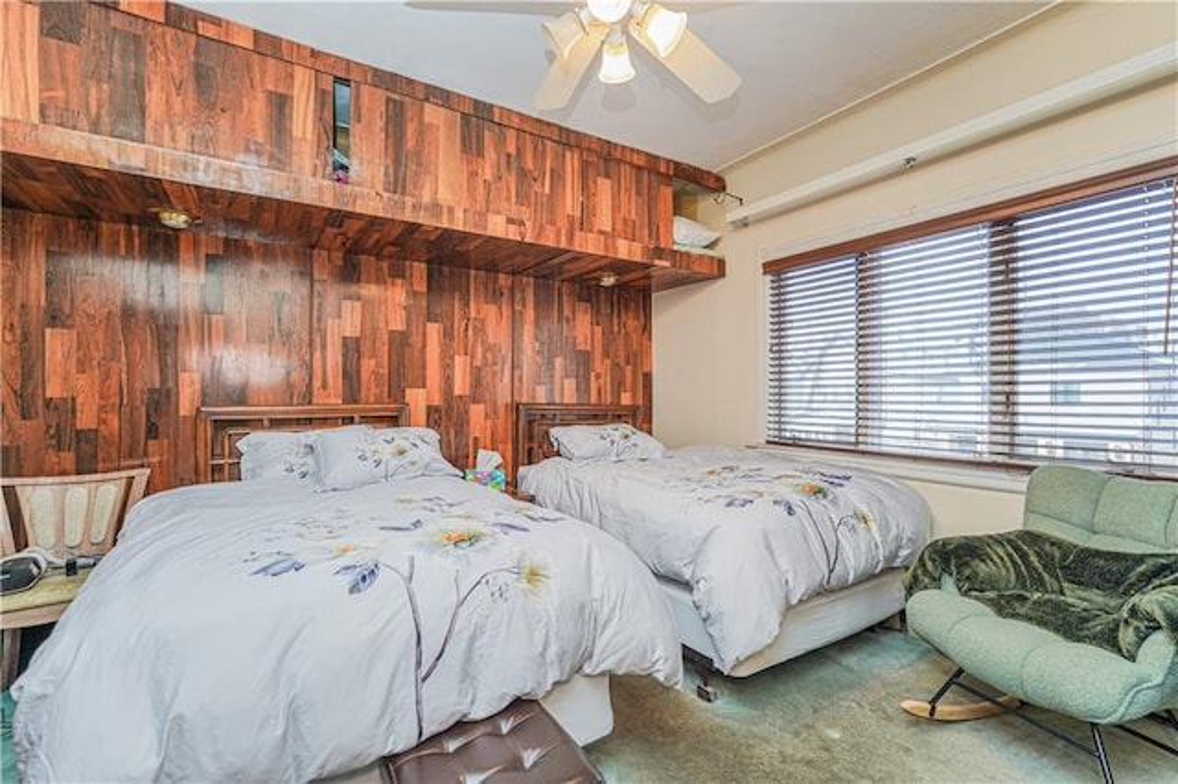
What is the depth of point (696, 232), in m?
3.910
